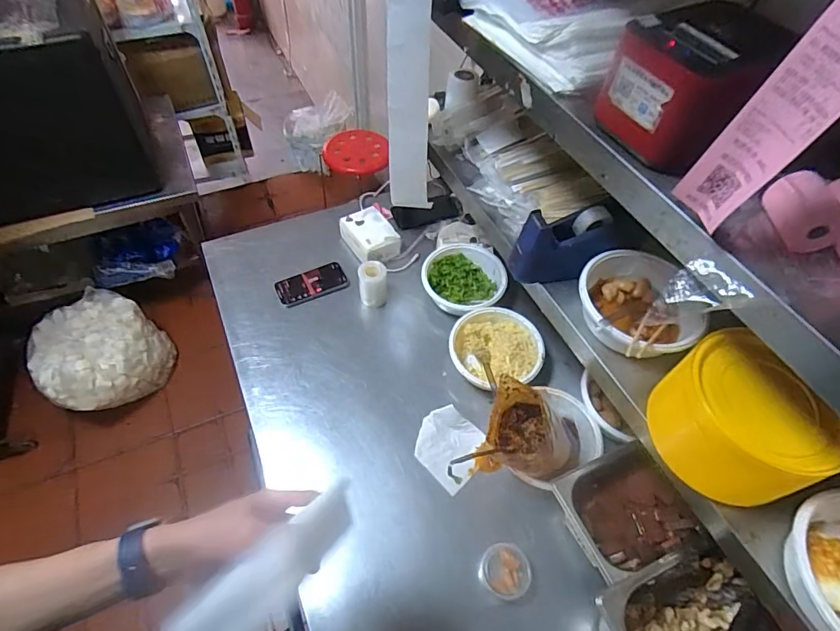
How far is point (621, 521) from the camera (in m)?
0.675
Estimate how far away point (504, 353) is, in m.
0.860
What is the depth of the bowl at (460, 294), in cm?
98.2
